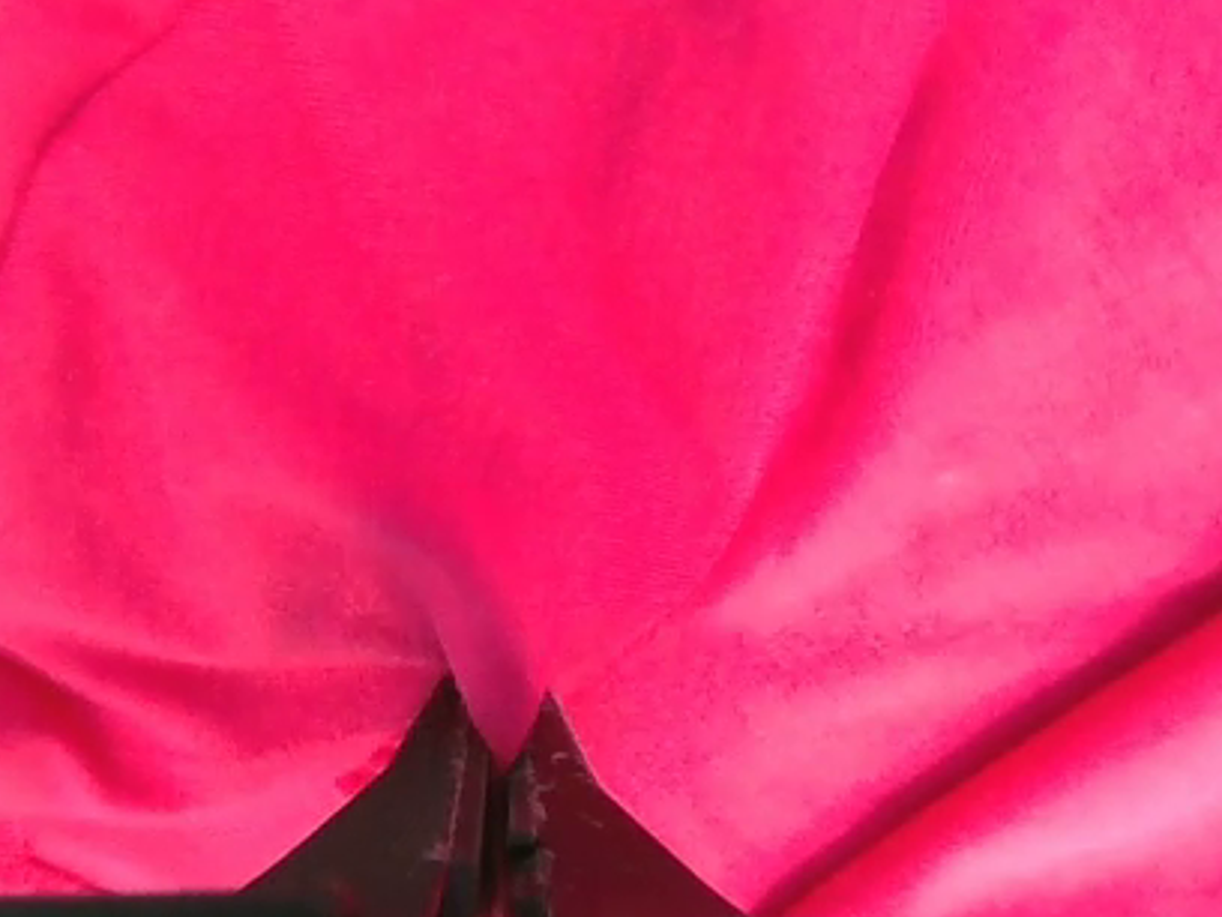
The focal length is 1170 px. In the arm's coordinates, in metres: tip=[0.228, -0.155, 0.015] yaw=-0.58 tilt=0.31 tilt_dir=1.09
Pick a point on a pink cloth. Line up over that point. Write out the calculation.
Pink cloth: pixel (606, 292)
Spot straight below the gripper: (504, 722)
Gap right in the image ≈ 0.010 m
Gap up in the image ≈ 0.056 m
Image right, in the arm's axes = (cos(yaw), sin(yaw)) = (cos(-0.58), sin(-0.58)) = (0.836, -0.548)
Image up, in the arm's axes = (-sin(yaw), cos(yaw)) = (0.548, 0.836)
Move = gap right × image right + gap up × image up = 0.010 × (0.836, -0.548) + 0.056 × (0.548, 0.836) = (0.039, 0.041) m
Goal = tip + move = (0.228, -0.155) + (0.039, 0.041) = (0.267, -0.114) m
Distance to move = √(0.039² + 0.041²) = 0.057 m
Lined up to begin with (within 0.02 m)? 0.057 ≥ 0.02, so no
